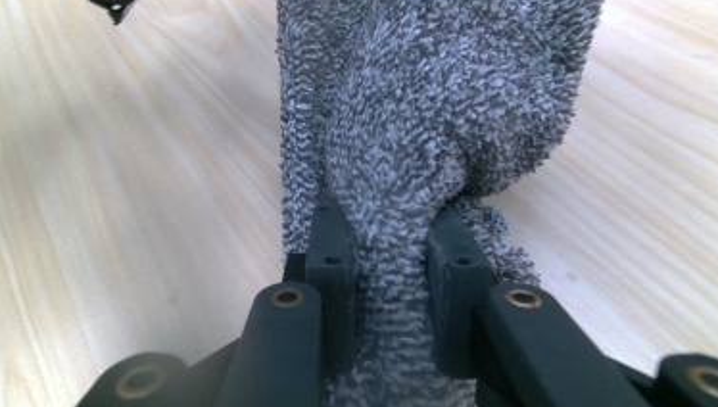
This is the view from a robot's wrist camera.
The distance of the cloth seen at (436, 93) from the surface at (655, 296) is about 11.9 centimeters.
When the cloth seen at (436, 93) and the surface at (98, 315) are compared by camera distance, the farther is the surface at (98, 315).
Of the two, the surface at (490, 373) and the surface at (657, 129), the farther is the surface at (657, 129).
Out of the surface at (6, 269) and the surface at (528, 210), closest to the camera is the surface at (528, 210).
Measured point to point, the surface at (500, 121) and the surface at (98, 315) are 18.9 centimeters apart.
